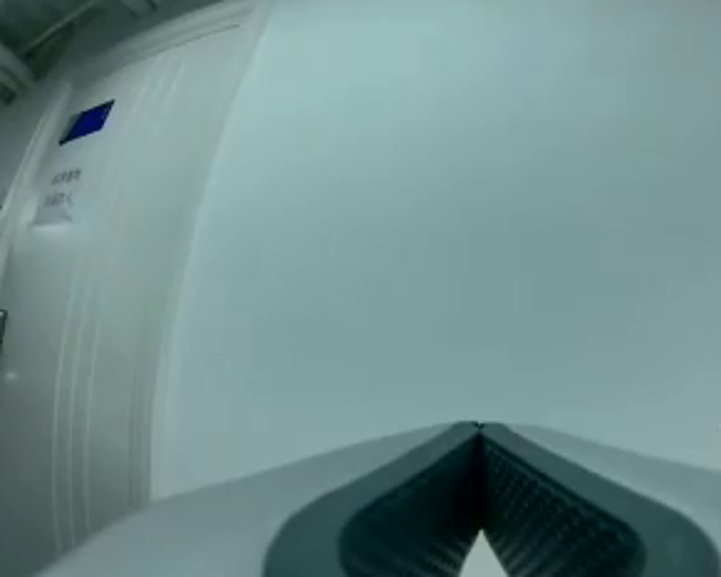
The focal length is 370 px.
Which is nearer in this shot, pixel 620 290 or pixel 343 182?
pixel 620 290

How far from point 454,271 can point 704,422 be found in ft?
1.44

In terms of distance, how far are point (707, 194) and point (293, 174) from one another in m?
0.74

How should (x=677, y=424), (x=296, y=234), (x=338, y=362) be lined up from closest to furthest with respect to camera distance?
(x=677, y=424) < (x=338, y=362) < (x=296, y=234)

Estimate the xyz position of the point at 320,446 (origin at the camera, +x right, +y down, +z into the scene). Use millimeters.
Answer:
(-67, 243, 583)

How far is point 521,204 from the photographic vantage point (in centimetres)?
53.9

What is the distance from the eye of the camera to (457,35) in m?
0.66

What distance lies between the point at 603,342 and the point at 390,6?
85.9 centimetres

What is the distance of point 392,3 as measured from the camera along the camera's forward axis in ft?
2.44

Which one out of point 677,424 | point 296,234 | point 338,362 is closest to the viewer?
point 677,424

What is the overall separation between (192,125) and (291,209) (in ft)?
1.35

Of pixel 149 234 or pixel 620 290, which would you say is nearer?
pixel 620 290

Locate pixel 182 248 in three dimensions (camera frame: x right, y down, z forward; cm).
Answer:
(-36.4, -7.3, 76.8)

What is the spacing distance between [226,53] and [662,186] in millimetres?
1065

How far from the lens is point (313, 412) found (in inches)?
23.57

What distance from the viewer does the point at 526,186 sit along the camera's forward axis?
54.1 centimetres

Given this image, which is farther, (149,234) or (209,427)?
(149,234)

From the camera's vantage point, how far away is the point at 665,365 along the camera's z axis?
412 mm

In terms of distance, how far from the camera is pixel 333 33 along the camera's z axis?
0.78 meters

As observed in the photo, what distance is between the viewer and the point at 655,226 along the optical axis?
448 mm

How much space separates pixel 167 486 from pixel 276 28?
104.6 centimetres

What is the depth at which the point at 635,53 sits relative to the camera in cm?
50.3

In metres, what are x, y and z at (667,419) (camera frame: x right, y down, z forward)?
(0.407, 0.202, 0.397)
